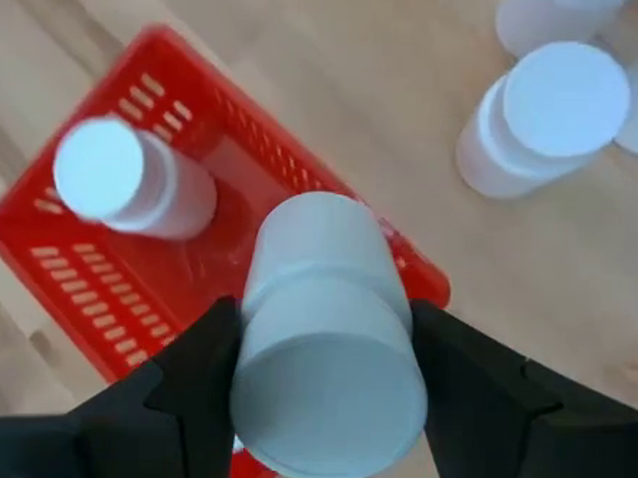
Prompt: Distance between the surface at (72,261) and the red basket at (84,284) please
Not visible? Then just say "NOT_FOUND".
Response: Around 0.014 m

Prompt: How far off is the surface at (290,350) from the surface at (447,128)?
Response: Around 0.163 m

